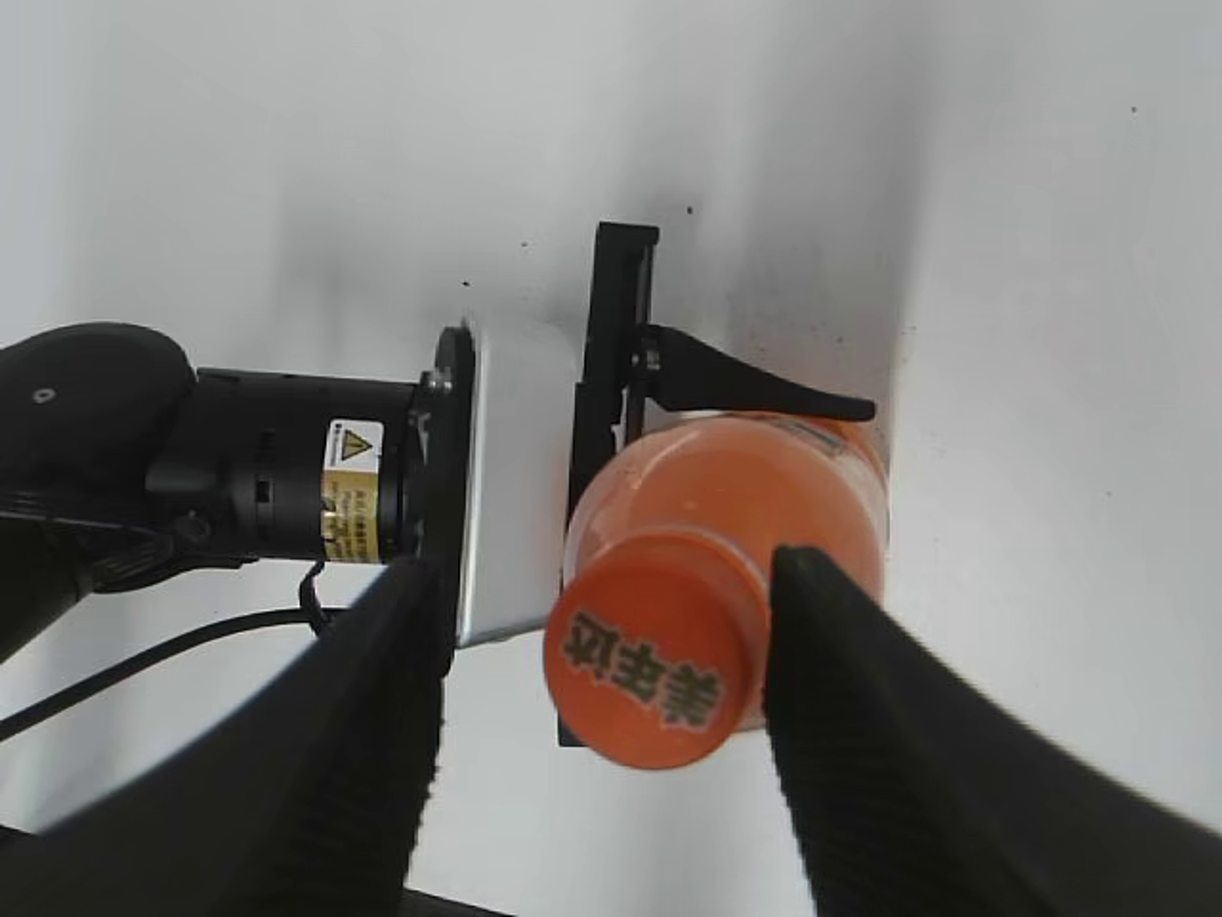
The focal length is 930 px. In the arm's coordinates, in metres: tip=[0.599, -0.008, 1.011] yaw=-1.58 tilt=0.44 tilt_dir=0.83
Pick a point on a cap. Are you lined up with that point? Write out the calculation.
Cap: at (655, 648)
Going straight down, the gripper lands at: (607, 619)
Gap right in the image ≈ 0.006 m
Gap up in the image ≈ -0.003 m
Image right, in the arm's axes = (cos(yaw), sin(yaw)) = (cos(-1.58), sin(-1.58)) = (-0.009, -1.000)
Image up, in the arm's axes = (-sin(yaw), cos(yaw)) = (1.000, -0.009)
Move = gap right × image right + gap up × image up = 0.006 × (-0.009, -1.000) + (-0.003) × (1.000, -0.009) = (-0.003, -0.006) m
Goal = tip + move = (0.599, -0.008) + (-0.003, -0.006) = (0.596, -0.014) m
Length of the move = √((-0.003)² + (-0.006)²) = 0.007 m
Lined up (within 0.02 m)? 0.007 < 0.02, so yes
